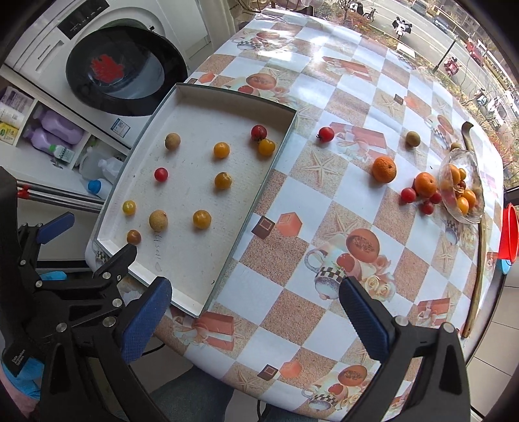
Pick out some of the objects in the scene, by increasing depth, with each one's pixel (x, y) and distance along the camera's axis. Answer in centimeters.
1. brown round fruit: [384, 168]; 21.5 cm
2. red cherry tomato: [408, 195]; 21.7 cm
3. brown round fruit: [412, 138]; 22.2 cm
4. brown round fruit: [158, 220]; 23.9 cm
5. red cherry tomato: [325, 134]; 24.0 cm
6. brown round fruit: [202, 219]; 24.1 cm
7. brown round fruit: [223, 180]; 24.2 cm
8. red cherry tomato: [259, 132]; 24.3 cm
9. yellow cherry tomato: [266, 147]; 24.4 cm
10. brown round fruit: [172, 141]; 25.4 cm
11. red cherry tomato: [161, 174]; 25.4 cm
12. white shallow box: [191, 183]; 26.4 cm

